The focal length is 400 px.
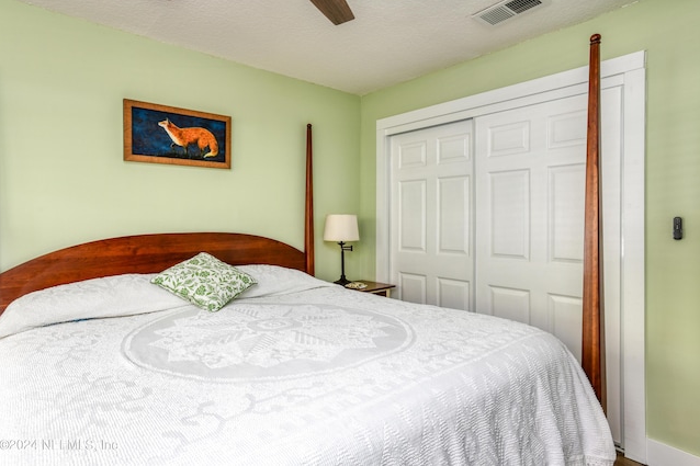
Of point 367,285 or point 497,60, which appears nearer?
point 497,60

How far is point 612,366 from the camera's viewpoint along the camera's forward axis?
2.21 meters

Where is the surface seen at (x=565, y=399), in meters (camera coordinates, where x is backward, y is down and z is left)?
(-1.55, 0.65, -0.84)

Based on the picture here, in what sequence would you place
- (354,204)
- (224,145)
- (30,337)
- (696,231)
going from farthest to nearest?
(354,204)
(224,145)
(696,231)
(30,337)

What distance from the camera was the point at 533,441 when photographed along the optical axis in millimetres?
1386

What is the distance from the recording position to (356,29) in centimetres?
241

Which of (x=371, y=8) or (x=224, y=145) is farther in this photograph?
(x=224, y=145)

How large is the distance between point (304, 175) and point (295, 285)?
1.09 metres

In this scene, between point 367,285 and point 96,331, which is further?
point 367,285

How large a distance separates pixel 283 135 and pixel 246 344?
210 centimetres

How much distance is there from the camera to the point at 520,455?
1.31 metres

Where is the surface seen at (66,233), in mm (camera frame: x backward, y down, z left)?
(-2252, 0, 1617)

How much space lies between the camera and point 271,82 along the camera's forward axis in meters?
3.13

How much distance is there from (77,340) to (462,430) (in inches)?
58.1

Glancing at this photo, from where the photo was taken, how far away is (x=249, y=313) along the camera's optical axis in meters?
1.99

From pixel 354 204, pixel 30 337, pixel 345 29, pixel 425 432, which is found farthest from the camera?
pixel 354 204

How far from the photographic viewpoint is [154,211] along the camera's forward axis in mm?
2576

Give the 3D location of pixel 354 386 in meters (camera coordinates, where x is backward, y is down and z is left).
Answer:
(-1.13, 0.44, -0.01)

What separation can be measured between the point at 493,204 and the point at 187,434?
246 centimetres

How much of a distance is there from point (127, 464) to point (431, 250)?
2729 millimetres

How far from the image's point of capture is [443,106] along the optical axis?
3.04 m

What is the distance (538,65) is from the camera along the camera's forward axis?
8.36 feet

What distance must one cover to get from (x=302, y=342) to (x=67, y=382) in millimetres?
738
